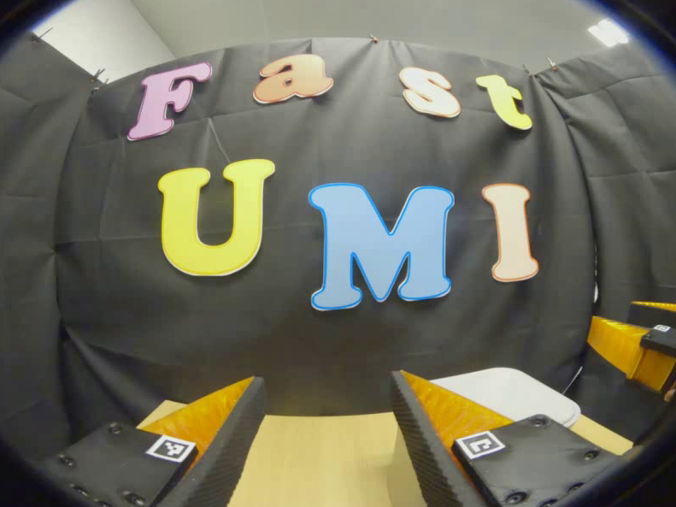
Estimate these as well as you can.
In this image, the depth of the point at (95, 305) is roughly 61.4cm.
The depth of the point at (167, 350) is 63.6cm.
The image puts the point at (432, 427) at a depth of 7.3cm.
The distance from the camera to the point at (133, 161) comes out to 66.9cm.
From the point at (218, 337) to the point at (133, 161) it is 70.1cm.
A string stretched from the point at (484, 367) to the point at (167, 350) would measure 97.6cm.
